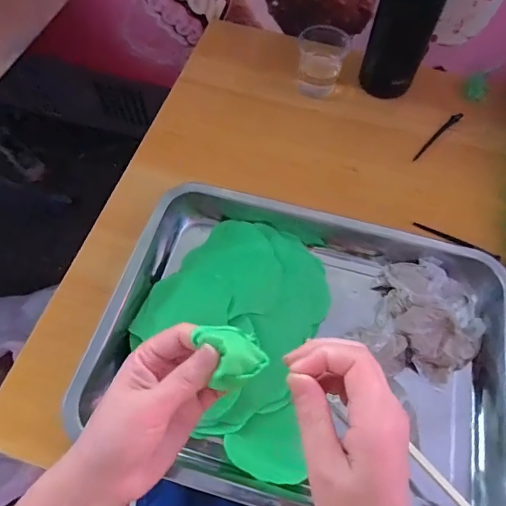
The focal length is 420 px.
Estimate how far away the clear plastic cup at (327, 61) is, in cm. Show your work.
Endpoints: (323, 25), (323, 97)
Actual size ≈ 9.2 cm
Apparent size = 97 - 25 = 72 px
Distance = focal length · actual size / apparent size = 420 · 9.2 / 72 = 53.7 cm
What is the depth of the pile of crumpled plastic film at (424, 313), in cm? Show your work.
Endpoints: (381, 268), (472, 359)
Actual size ≈ 12.0 cm
Apparent size = √((472 - 381)² + (359 - 268)²) = 129 px
Distance = focal length · actual size / apparent size = 420 · 12.0 / 129 = 39.1 cm
